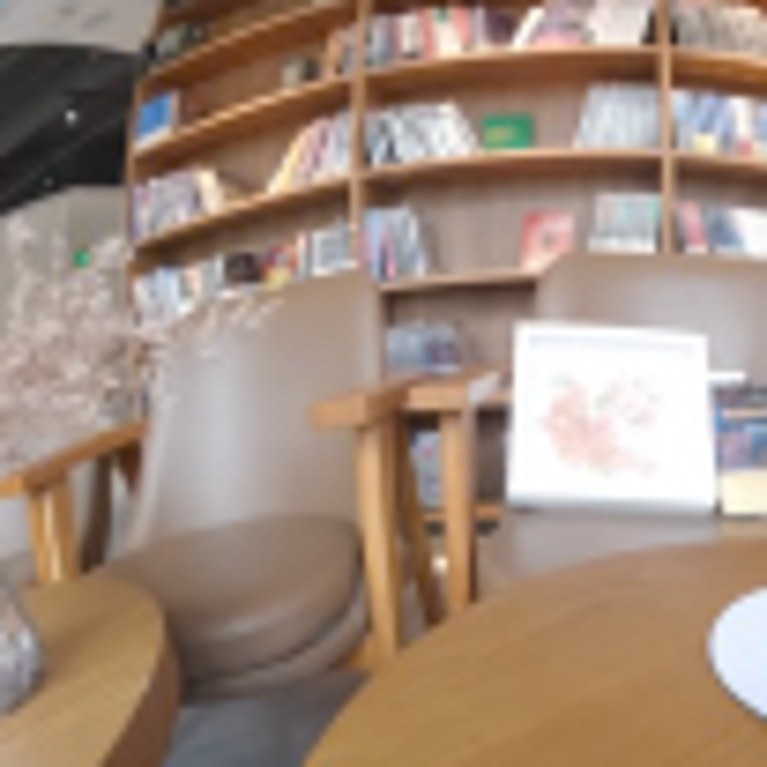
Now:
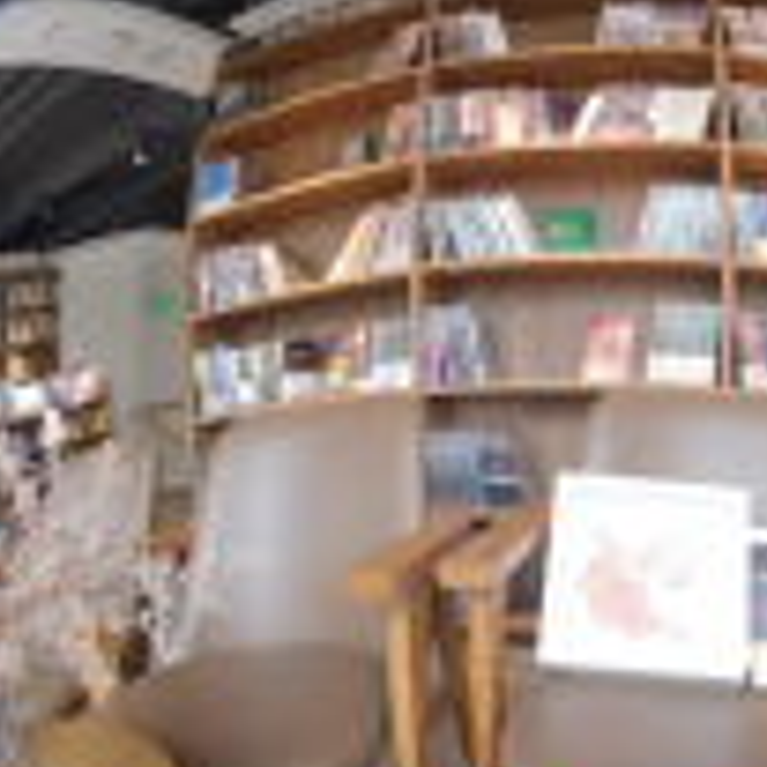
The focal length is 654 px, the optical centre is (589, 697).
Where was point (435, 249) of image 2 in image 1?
[375, 156]
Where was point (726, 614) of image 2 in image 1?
[691, 447]
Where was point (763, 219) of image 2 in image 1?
[703, 117]
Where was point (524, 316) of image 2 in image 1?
[464, 216]
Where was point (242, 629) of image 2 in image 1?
[200, 511]
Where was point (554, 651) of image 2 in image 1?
[523, 486]
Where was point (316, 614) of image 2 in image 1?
[275, 483]
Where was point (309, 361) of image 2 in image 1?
[248, 274]
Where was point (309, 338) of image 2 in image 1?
[248, 252]
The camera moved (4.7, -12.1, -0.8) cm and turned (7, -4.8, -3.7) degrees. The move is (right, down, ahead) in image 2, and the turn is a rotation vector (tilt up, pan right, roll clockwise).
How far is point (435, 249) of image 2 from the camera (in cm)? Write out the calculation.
Match in image 1: (375, 156)
Lens distortion: too large to triangulate
Estimated depth ≈ 152.6 cm
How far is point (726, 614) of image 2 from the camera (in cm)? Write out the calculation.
Match in image 1: (691, 447)
Lens distortion: too large to triangulate
Estimated depth ≈ 92.8 cm
